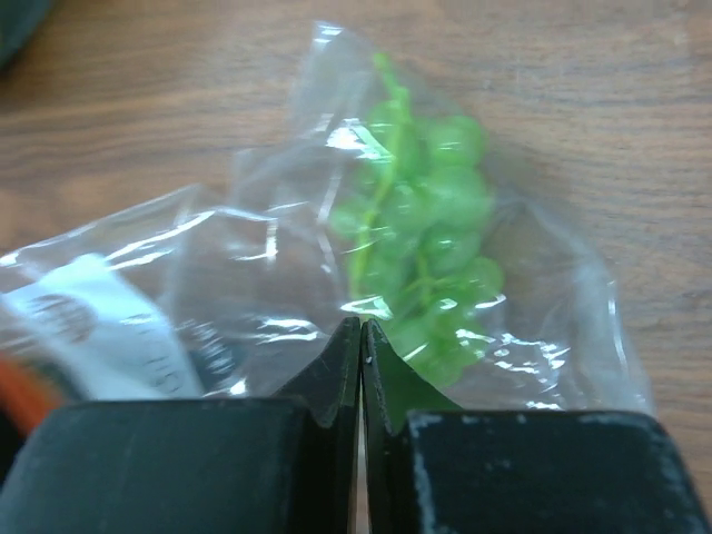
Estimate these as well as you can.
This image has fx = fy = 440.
Tell me which of the spot at (x=22, y=139) and the spot at (x=503, y=274) is more distant from the lens. Reply in plain English.

The spot at (x=22, y=139) is the farther one.

Work out how far the spot at (x=237, y=85) is from the camera's viewpoint. Reply in plain English.

Around 8.2 inches.

What distance is the spot at (x=606, y=196) from the camera at? Reply in plain English.

6.8 inches or so.

Find the distance between the spot at (x=258, y=20) and the camera. Reply in plain English.

Somewhere near 7.7 inches.

